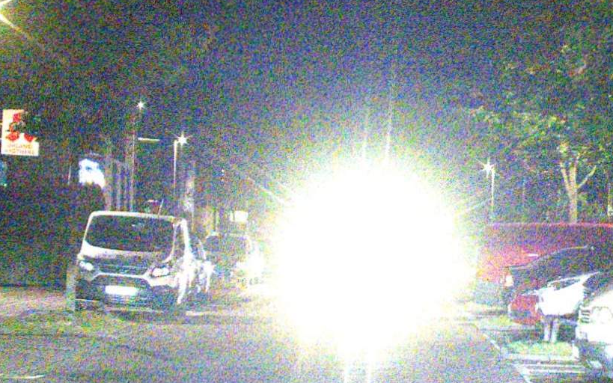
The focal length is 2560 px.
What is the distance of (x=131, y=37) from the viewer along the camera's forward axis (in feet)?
137

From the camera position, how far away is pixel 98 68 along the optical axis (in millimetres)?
40613

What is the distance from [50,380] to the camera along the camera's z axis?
88.9 ft

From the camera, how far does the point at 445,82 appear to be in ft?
222

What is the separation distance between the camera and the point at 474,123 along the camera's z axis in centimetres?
5509

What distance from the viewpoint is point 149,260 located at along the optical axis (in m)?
47.0

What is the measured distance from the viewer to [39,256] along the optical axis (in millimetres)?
73465

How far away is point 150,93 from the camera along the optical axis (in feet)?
134

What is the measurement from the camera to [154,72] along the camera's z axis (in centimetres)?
4181
